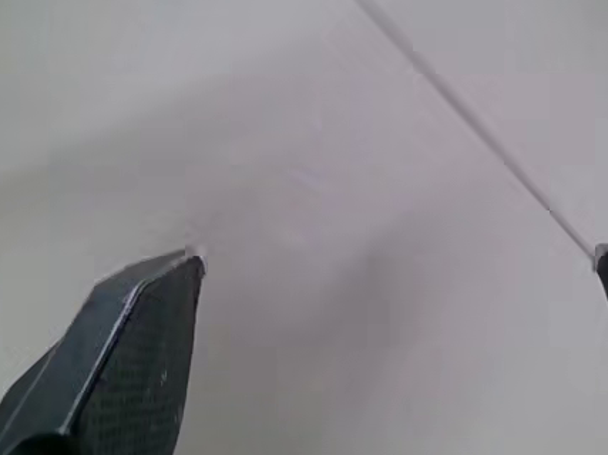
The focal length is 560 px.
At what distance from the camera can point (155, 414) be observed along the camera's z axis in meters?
0.075

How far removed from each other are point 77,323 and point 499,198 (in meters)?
0.199

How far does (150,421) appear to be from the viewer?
0.240 ft

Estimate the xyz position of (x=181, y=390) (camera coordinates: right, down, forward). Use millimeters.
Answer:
(-19, 25, 87)

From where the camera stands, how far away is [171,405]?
0.082 metres

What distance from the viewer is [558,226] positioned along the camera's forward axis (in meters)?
0.235

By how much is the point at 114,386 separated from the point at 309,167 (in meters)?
0.150

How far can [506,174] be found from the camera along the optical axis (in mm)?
243

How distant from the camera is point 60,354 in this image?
64mm

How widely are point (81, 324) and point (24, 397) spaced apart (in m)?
0.011

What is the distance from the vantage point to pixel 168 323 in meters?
0.082

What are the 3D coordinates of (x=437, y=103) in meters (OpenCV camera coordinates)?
(0.060, -0.056, 0.249)

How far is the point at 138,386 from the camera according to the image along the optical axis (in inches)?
2.76

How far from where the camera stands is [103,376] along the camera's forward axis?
0.062m

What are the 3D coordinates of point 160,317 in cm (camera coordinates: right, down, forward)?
(-2.0, 1.3, 7.9)
